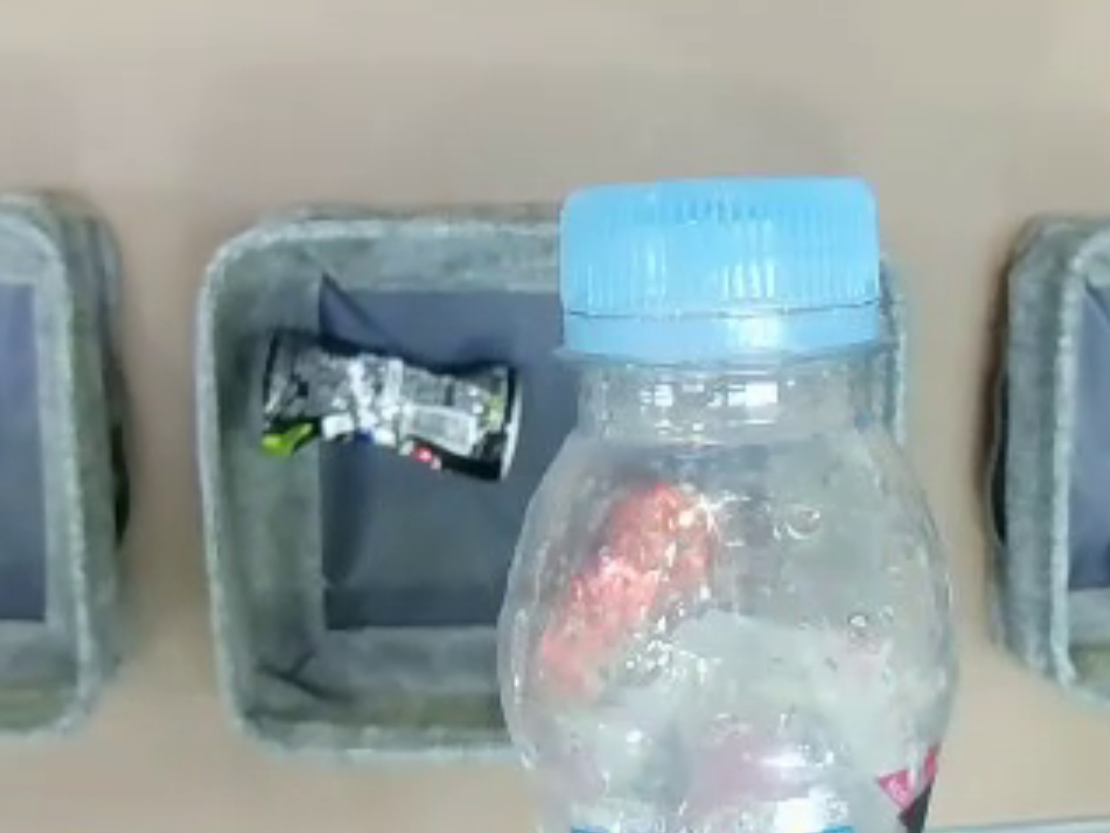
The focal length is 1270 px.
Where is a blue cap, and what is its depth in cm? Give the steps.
Location: (744, 267)
Edges: (561, 277), (875, 264)
Size in the image = sqrt((875 - 561)^2 + (277 - 264)^2) = 314 px
True size ≈ 2.8 cm
Distance = focal length * true size / size in the image = 1270 * 2.8 / 314 = 11.3 cm
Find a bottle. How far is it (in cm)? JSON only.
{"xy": [730, 656], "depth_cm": 10.0}
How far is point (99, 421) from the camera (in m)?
0.501
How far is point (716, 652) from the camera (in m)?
0.100
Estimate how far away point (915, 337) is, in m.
0.596
